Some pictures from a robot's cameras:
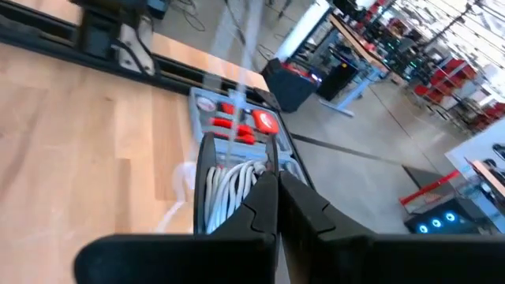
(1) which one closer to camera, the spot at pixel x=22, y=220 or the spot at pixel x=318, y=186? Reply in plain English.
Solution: Looks like the spot at pixel x=22, y=220.
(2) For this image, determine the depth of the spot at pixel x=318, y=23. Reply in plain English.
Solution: Its depth is about 2.21m.
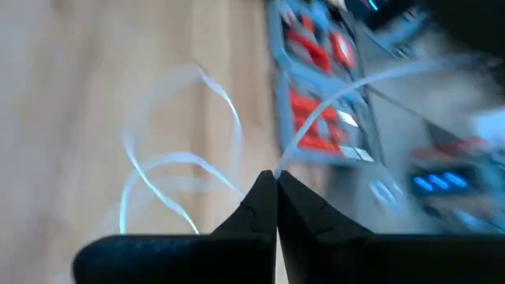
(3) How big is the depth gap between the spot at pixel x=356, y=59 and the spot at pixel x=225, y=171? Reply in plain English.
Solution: Something like 0.21m.
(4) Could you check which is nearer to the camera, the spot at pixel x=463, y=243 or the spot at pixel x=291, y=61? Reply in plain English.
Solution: The closer one is the spot at pixel x=463, y=243.
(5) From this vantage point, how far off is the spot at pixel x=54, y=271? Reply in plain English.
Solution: About 0.16m.
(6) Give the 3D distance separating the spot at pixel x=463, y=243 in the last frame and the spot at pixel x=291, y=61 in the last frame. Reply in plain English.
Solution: Looks like 0.34m.
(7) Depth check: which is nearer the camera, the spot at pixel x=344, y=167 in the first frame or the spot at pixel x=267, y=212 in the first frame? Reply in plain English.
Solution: It's the spot at pixel x=267, y=212 in the first frame.
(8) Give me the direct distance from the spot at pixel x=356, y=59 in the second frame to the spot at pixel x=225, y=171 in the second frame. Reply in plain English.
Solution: Looks like 0.35m.
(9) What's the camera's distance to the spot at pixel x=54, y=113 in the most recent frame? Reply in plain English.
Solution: Depth: 0.19m.
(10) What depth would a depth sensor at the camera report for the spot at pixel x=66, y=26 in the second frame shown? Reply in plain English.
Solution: It's 0.21m away.
